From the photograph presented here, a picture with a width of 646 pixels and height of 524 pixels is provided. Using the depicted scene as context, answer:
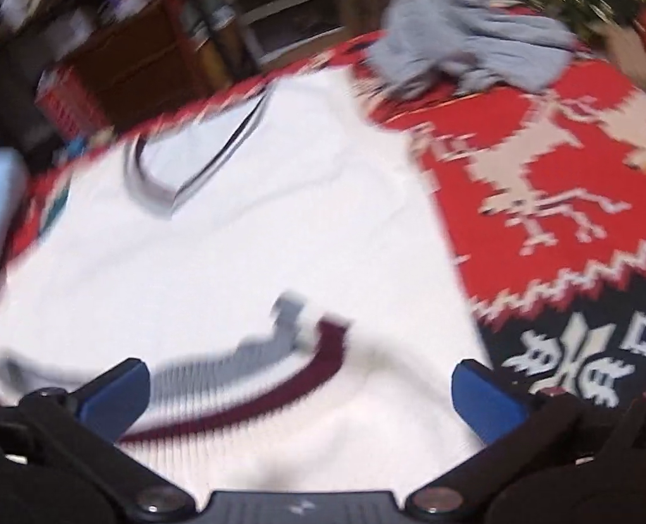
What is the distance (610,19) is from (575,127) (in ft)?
4.261

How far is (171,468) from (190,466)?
12mm

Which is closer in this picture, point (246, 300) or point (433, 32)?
point (246, 300)

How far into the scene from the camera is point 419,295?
0.821 feet

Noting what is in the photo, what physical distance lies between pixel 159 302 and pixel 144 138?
310 mm

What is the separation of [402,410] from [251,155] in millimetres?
273

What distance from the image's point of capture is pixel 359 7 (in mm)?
1545

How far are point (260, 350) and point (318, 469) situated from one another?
0.081m

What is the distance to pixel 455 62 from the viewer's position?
1.192 ft

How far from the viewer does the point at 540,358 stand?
20.8 cm

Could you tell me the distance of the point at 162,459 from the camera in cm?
23.5

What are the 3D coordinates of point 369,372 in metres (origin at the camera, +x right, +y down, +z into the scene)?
(0.023, 0.055, 0.231)

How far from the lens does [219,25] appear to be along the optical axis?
4.870ft

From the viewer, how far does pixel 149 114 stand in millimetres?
1781

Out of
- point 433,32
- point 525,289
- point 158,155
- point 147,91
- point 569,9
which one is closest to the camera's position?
point 525,289

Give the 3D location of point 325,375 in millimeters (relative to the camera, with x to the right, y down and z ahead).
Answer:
(2, 58, 239)

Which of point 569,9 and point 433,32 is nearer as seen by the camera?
point 433,32

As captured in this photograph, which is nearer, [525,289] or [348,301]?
[525,289]

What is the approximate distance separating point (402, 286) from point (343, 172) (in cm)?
11.6

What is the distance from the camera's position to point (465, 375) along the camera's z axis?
0.125 meters

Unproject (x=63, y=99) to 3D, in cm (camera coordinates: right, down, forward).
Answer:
(-114.2, -71.6, 176.2)

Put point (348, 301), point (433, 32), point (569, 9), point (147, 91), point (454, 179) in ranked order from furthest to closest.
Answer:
point (147, 91) → point (569, 9) → point (433, 32) → point (454, 179) → point (348, 301)

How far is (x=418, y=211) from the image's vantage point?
0.293 m
